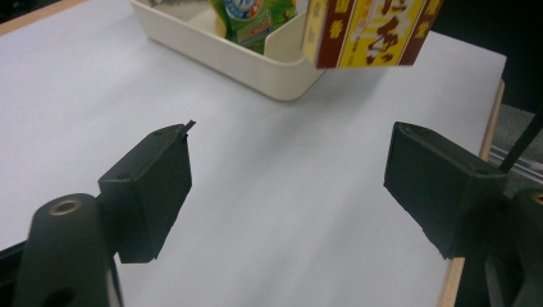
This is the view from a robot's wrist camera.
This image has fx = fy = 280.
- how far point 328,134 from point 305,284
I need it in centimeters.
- Around 12.7 cm, point to point.
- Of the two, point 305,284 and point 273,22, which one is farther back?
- Farther: point 273,22
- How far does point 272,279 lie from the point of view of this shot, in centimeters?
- About 17.4 cm from the camera.
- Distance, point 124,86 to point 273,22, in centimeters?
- Around 16.1 cm, point to point.
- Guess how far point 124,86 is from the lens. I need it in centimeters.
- Estimated at 28.0 cm.
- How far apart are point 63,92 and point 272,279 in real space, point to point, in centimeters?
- My estimate is 26.7 cm.
